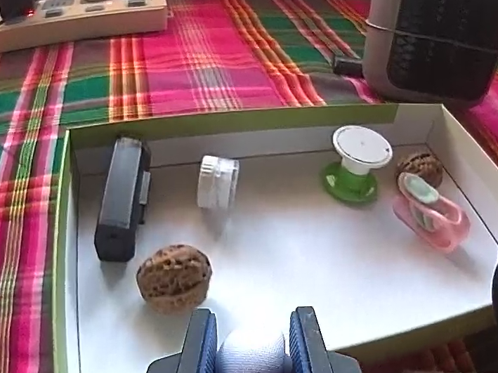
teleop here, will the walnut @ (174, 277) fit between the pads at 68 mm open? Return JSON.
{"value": true}
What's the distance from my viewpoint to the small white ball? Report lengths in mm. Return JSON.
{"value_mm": 107}
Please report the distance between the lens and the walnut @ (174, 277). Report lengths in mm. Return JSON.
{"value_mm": 171}
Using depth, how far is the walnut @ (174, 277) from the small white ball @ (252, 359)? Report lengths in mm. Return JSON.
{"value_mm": 73}
